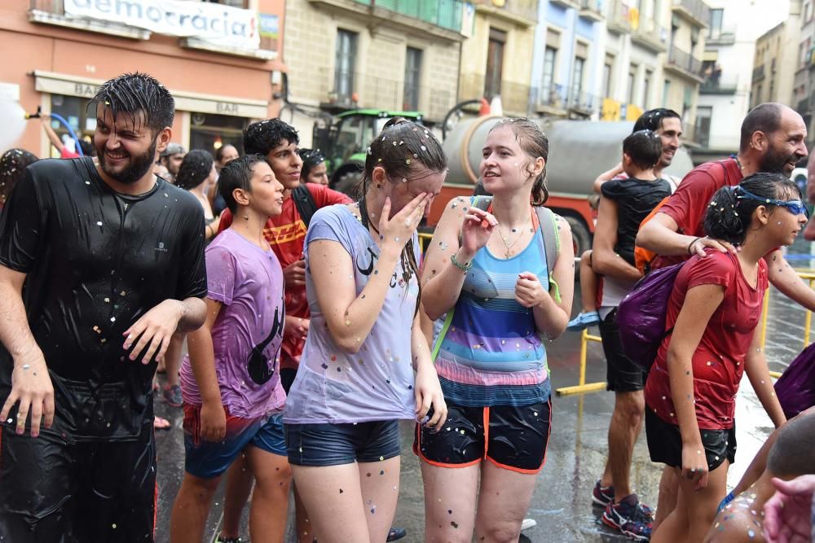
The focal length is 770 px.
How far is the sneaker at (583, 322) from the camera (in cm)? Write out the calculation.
Edges: (567, 327), (599, 316)
Actual span across the line of sight ≈ 19.8 cm
Span in the image = √((599 − 567)² + (327 − 316)²) = 34 px
Depth = focal length × actual span / span in the image = 770 × 19.8 / 34 = 448.4 cm
